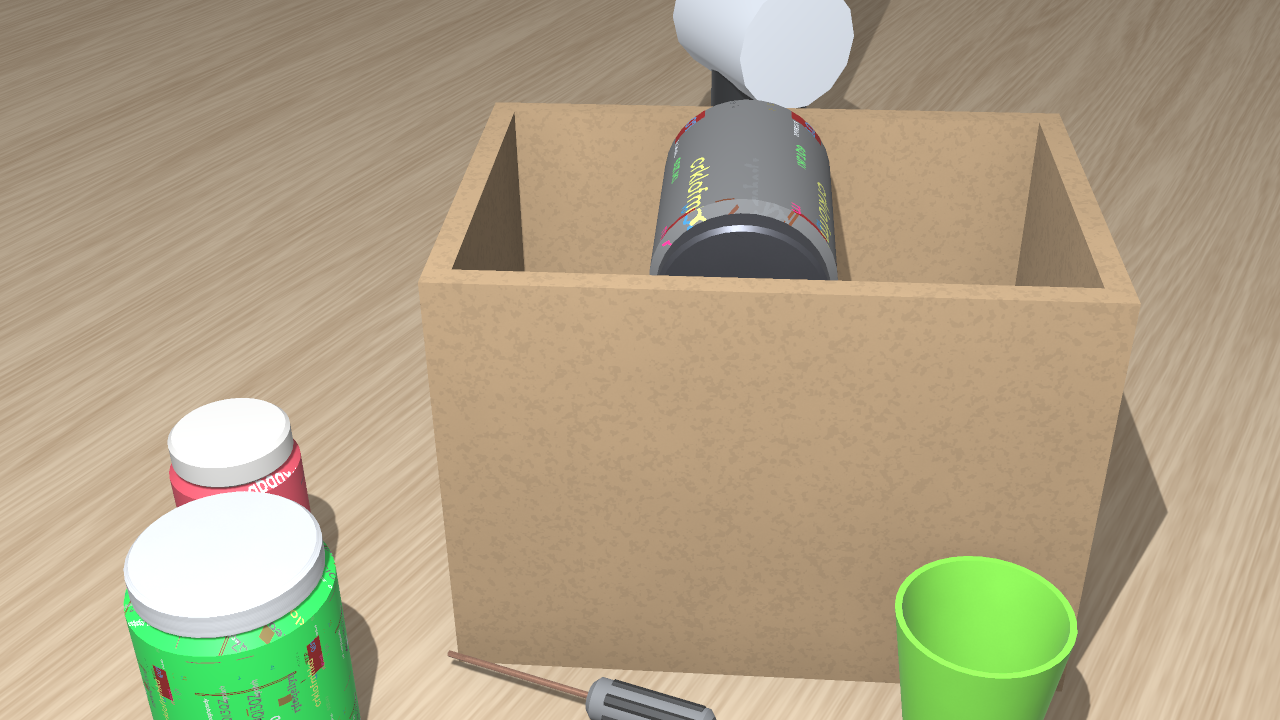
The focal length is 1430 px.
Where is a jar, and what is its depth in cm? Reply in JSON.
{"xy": [239, 613], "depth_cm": 57.8}
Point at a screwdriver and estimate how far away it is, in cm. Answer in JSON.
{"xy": [613, 697], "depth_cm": 67.2}
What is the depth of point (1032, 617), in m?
0.646
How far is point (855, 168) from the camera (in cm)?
76.4
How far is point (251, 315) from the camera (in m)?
1.018
